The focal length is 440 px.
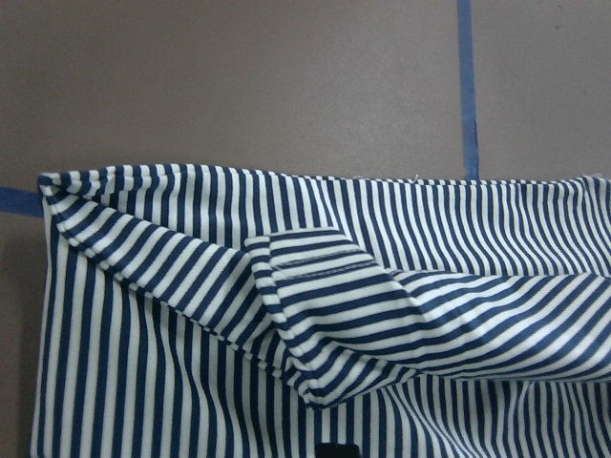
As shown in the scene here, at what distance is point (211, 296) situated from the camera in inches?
6.88

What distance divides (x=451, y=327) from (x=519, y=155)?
5.20 inches

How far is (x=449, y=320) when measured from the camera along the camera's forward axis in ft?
0.56

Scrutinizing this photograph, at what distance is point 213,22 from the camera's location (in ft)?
0.72

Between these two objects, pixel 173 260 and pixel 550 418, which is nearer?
pixel 173 260

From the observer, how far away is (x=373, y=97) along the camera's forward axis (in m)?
0.24

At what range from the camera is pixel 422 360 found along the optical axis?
0.17 meters

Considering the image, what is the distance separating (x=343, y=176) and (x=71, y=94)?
0.13 meters

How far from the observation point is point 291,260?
177 mm

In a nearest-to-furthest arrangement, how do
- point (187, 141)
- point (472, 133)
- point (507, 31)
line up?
point (187, 141)
point (472, 133)
point (507, 31)

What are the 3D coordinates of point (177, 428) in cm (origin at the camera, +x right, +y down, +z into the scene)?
(-4.7, 7.2, 16.2)

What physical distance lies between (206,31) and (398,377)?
18.4cm

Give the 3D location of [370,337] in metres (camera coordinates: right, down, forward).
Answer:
(0.025, 0.041, 0.170)

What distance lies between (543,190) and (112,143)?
0.22 m

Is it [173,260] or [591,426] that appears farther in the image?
[591,426]

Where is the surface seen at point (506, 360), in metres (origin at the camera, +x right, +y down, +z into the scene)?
(0.079, 0.051, 0.174)

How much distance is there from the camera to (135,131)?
19.5 centimetres

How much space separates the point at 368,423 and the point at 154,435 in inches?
3.27

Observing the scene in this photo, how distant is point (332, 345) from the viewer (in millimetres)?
171

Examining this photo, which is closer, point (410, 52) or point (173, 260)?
point (173, 260)

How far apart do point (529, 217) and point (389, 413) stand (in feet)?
0.43

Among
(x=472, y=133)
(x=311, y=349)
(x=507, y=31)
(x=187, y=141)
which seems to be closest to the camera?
(x=311, y=349)

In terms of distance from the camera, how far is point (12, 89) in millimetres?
186
